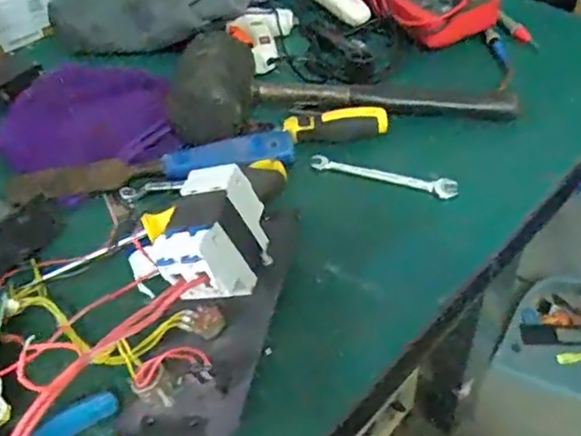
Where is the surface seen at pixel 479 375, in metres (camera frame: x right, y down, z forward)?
(0.388, 0.322, 1.216)

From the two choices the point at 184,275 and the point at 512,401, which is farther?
the point at 512,401

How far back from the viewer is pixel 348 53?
1.978 feet

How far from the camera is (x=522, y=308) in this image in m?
1.293

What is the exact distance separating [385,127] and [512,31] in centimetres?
21.1

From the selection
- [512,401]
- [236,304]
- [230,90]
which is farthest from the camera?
[512,401]

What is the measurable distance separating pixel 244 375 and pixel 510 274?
3.585 ft

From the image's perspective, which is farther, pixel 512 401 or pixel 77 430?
pixel 512 401

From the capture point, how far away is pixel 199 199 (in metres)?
0.374

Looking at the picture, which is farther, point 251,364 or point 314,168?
point 314,168

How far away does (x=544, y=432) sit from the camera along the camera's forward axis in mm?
1168

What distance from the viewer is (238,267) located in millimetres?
376

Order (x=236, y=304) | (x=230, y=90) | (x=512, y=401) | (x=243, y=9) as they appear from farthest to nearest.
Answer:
(x=512, y=401), (x=243, y=9), (x=230, y=90), (x=236, y=304)

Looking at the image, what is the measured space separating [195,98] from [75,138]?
0.370ft

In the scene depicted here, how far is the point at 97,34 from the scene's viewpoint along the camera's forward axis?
610 millimetres

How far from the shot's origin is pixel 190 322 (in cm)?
37.8

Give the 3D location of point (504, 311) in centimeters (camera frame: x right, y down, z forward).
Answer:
(45.6, 19.9, 126.6)

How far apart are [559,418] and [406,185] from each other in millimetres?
933

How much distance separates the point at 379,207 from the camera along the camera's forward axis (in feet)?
1.552

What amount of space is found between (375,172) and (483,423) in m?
0.865

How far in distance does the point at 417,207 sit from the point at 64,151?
0.291m

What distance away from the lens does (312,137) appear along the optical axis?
505 mm

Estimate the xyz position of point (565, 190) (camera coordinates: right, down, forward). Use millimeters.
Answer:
(209, -21, 450)
